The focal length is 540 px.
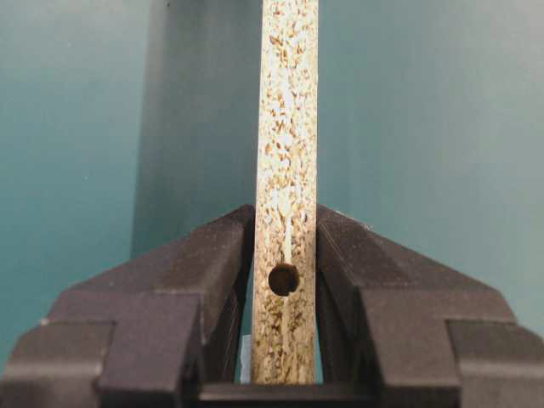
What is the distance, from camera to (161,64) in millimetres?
189

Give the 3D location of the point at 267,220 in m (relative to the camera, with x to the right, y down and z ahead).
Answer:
(0.001, 0.005, 0.147)

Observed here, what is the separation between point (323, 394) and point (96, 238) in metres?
0.12

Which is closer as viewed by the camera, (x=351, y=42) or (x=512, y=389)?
(x=512, y=389)

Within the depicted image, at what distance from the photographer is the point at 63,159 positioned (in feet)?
0.59

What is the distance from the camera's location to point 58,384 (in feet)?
0.21

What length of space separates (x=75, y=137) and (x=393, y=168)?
0.355ft

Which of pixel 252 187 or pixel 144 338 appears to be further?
pixel 252 187

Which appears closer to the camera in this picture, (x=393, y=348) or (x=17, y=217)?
(x=393, y=348)

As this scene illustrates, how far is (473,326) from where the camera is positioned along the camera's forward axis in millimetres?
72

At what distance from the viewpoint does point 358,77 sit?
191mm

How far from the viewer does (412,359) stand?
0.07 metres

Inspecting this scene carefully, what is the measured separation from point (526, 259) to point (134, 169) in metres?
0.13

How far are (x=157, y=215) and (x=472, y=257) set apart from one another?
0.10m

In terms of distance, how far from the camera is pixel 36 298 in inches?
6.72

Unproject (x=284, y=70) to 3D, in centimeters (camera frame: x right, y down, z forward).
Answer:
(0.6, -3.8, 15.6)

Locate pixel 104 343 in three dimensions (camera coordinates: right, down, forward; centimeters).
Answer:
(-2.0, 1.8, 6.9)

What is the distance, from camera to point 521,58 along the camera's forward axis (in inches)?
7.68

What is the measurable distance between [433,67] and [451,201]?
0.162 ft

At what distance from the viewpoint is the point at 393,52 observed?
0.636 ft

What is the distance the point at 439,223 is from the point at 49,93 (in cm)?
14.0
